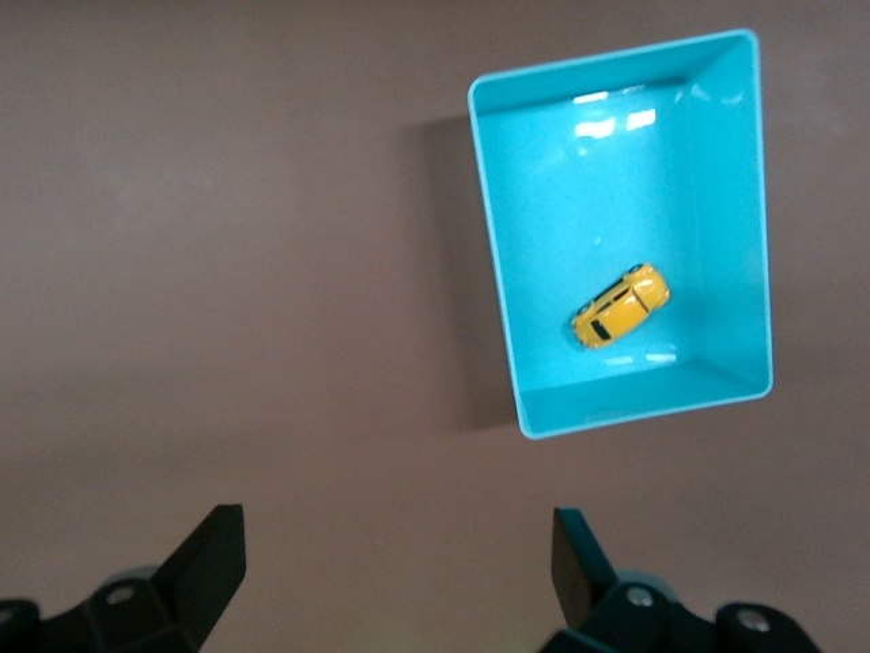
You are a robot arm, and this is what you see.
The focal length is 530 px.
Question: Project the fingertip-to-yellow beetle car located at <642, 291> vector onto the approach axis: how long is it?
a) 74 centimeters
b) 38 centimeters
Answer: b) 38 centimeters

Question: You're trying to reach the yellow beetle car located at <642, 291>. Move left or right?
a) left
b) right
Answer: b) right

